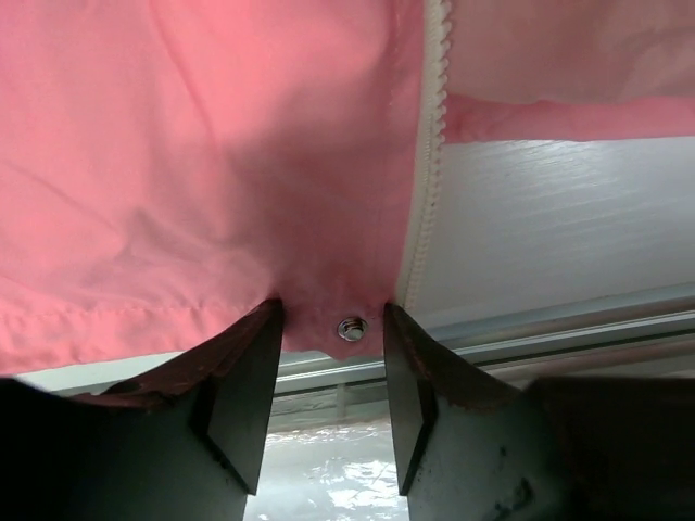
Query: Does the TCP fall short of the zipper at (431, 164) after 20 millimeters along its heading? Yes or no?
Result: No
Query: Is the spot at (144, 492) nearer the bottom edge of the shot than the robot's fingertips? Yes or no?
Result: Yes
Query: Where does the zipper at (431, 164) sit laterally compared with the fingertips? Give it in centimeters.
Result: right by 2.8
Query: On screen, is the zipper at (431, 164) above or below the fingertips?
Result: Above
